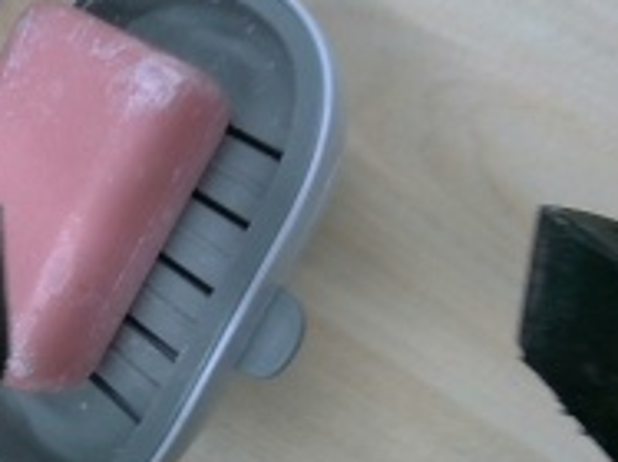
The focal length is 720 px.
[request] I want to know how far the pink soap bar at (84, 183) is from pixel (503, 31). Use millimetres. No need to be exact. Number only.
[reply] 117
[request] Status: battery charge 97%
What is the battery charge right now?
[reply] The battery charge is 97%.
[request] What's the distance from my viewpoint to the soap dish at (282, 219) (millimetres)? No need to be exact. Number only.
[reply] 157
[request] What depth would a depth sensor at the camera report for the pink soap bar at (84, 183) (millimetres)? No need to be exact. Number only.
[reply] 149
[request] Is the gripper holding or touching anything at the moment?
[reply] The gripper doesn't appear to be holding anything; its dark jaws look open.
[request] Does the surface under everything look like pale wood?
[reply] Yes, it looks like light-coloured wood with a visible grain.
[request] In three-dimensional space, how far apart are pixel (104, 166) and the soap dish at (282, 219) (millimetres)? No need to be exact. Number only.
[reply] 40
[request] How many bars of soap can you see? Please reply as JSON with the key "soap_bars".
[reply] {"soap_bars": 1}
